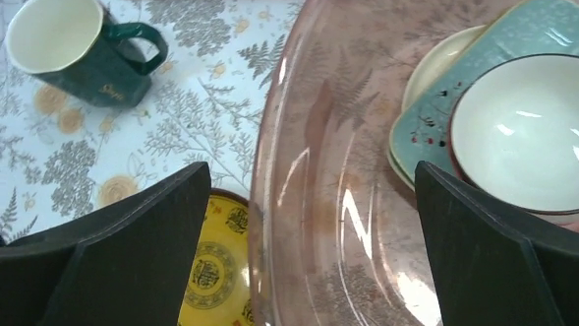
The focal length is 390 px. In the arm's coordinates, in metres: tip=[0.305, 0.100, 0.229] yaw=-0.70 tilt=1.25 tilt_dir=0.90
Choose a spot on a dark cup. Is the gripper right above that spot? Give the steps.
Dark cup: at (64, 38)
Spot straight below the gripper: (333, 231)
Error right in the image: about -0.220 m
Error up in the image: about 0.145 m
Image right, in the arm's axes = (cos(yaw), sin(yaw)) = (cos(-0.70), sin(-0.70)) = (0.765, -0.644)
Image up, in the arm's axes = (-sin(yaw), cos(yaw)) = (0.644, 0.765)
Move = error right * image right + error up * image up = -0.220 * (0.765, -0.644) + 0.145 * (0.644, 0.765) = (-0.075, 0.253) m
Goal = tip + move = (0.305, 0.100) + (-0.075, 0.253) = (0.230, 0.353) m
Distance to move = sqrt((-0.075)^2 + 0.253^2) = 0.264 m
Lined up (within 0.02 m)? 0.264 >= 0.02, so no
